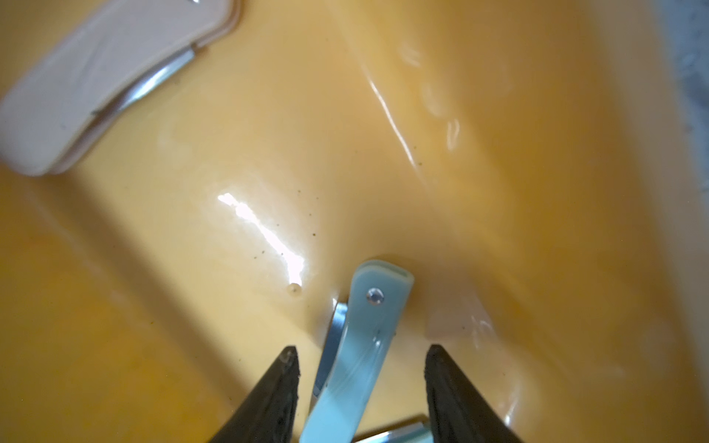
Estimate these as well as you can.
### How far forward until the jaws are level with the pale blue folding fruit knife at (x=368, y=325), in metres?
0.008 metres.

